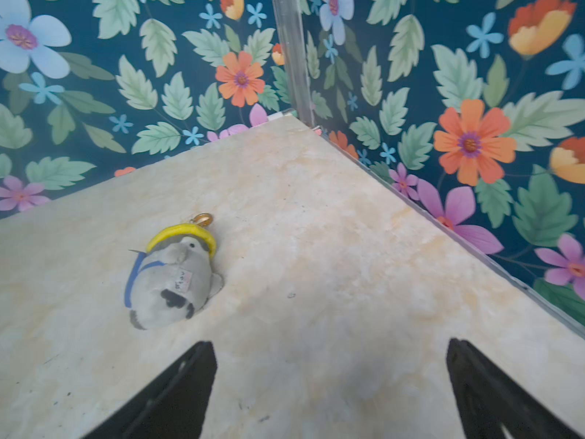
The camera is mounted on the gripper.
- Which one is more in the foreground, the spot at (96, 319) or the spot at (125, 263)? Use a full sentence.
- Of the two, the spot at (96, 319) and the spot at (125, 263), the one nearest the camera is the spot at (96, 319).
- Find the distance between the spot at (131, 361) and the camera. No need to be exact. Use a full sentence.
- The picture puts the spot at (131, 361) at a depth of 23 cm.
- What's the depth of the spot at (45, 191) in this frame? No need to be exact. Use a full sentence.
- The spot at (45, 191) sits 43 cm from the camera.
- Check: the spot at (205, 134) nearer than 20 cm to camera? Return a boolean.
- False
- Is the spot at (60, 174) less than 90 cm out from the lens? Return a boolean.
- True
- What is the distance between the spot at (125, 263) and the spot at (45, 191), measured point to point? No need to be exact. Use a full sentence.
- Taking depth into account, the spot at (125, 263) and the spot at (45, 191) are 25 cm apart.
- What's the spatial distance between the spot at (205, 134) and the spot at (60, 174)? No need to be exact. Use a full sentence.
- Between the spot at (205, 134) and the spot at (60, 174), the distance is 22 cm.
